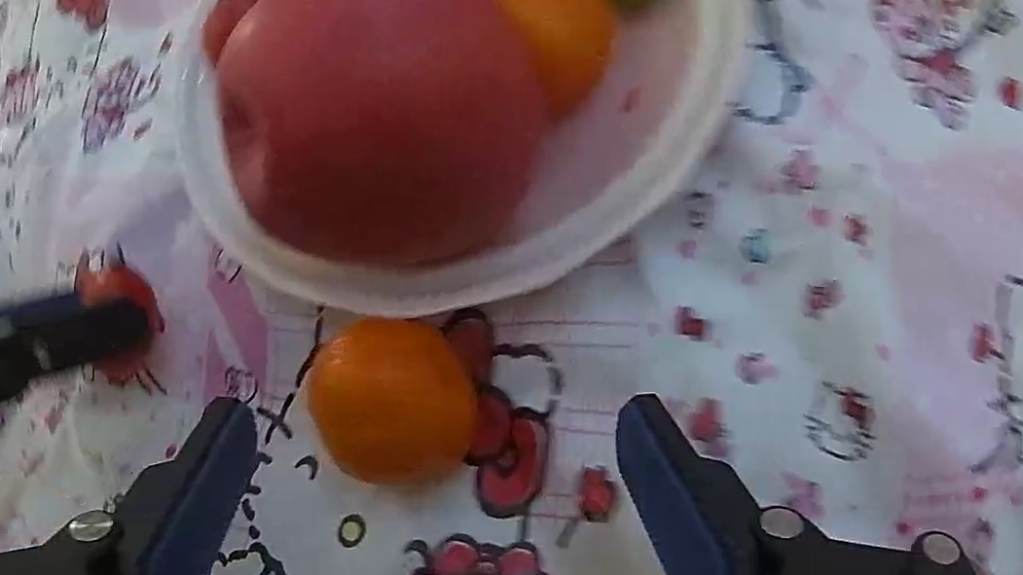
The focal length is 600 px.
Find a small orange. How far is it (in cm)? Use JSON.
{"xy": [389, 401], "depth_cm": 13.6}
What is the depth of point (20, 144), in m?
0.246
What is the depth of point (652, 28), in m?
0.163
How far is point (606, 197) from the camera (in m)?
0.142
